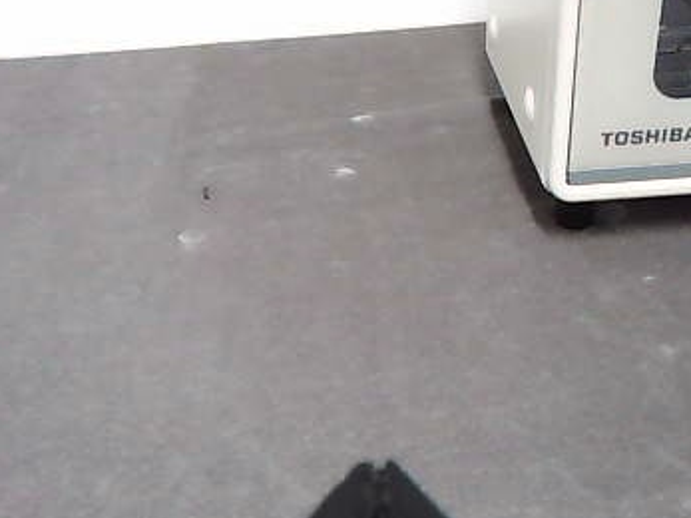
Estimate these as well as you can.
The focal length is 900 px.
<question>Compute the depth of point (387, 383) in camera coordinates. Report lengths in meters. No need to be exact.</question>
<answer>The depth is 0.34 meters.</answer>
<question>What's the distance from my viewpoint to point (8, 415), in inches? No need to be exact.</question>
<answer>I'd estimate 13 inches.</answer>
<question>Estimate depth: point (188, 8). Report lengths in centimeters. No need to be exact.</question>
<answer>The camera is 70 centimeters from point (188, 8).</answer>
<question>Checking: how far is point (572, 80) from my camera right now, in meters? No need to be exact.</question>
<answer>Roughly 0.38 meters from the viewpoint.</answer>
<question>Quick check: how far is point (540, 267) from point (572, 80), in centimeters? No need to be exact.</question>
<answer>Approximately 8 centimeters.</answer>
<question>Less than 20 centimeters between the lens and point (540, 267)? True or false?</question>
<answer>false</answer>
